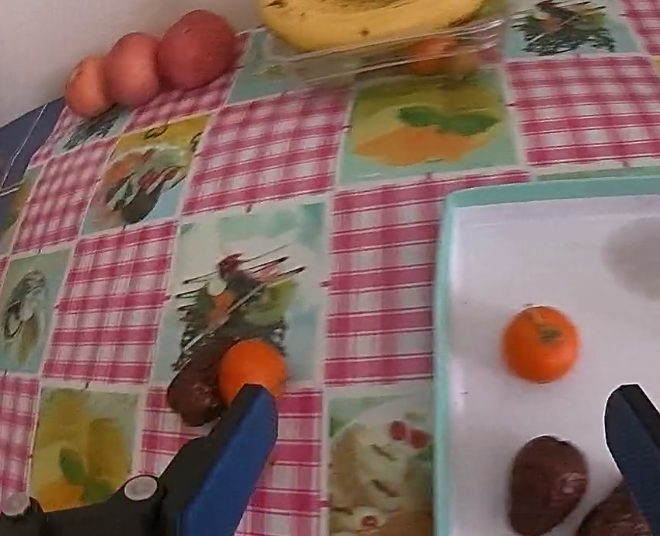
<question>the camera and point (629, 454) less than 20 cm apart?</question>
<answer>yep</answer>
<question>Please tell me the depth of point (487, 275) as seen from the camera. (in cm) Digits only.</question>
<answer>23.9</answer>
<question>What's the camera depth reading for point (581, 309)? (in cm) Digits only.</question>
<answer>21.2</answer>
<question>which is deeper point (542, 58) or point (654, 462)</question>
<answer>point (542, 58)</answer>
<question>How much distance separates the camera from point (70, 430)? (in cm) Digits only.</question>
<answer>29.0</answer>
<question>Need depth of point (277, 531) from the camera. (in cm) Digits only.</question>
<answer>21.6</answer>
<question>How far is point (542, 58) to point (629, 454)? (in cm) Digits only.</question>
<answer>32.5</answer>
